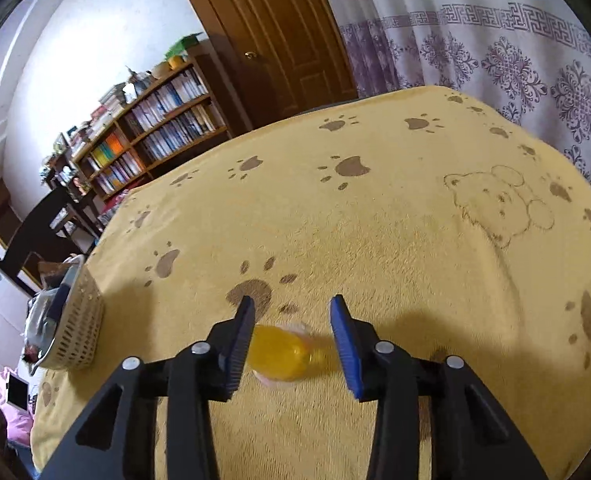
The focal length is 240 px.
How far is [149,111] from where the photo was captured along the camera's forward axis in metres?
1.310

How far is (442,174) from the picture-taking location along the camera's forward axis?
20.5cm

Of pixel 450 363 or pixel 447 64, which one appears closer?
pixel 450 363

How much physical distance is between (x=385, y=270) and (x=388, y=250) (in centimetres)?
1.8

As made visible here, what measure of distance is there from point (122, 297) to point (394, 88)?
1.293 m

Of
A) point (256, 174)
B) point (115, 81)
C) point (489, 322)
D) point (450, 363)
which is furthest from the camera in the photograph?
point (115, 81)

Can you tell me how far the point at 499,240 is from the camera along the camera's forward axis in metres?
0.138

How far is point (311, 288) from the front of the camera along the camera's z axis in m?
0.176

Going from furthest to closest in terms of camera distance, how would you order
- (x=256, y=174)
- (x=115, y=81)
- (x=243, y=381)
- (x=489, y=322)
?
(x=115, y=81), (x=256, y=174), (x=243, y=381), (x=489, y=322)

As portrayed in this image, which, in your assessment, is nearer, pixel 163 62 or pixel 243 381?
pixel 243 381

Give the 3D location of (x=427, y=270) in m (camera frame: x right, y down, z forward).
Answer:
(0.093, 0.021, 0.150)

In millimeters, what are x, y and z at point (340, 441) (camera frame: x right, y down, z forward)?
(26, 113, 98)

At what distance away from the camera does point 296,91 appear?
139.0cm

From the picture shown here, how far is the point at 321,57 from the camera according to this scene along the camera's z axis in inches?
47.32

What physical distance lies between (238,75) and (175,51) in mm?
472

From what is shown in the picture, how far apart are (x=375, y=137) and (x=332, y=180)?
103 millimetres

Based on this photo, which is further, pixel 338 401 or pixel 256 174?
pixel 256 174

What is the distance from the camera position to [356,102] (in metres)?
0.397

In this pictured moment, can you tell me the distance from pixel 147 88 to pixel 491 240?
182.6 centimetres

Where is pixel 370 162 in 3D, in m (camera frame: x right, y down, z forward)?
(0.085, -0.088, 0.255)

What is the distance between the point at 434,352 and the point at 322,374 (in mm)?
69

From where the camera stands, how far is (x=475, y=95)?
358 mm

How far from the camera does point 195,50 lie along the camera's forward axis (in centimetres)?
104.9
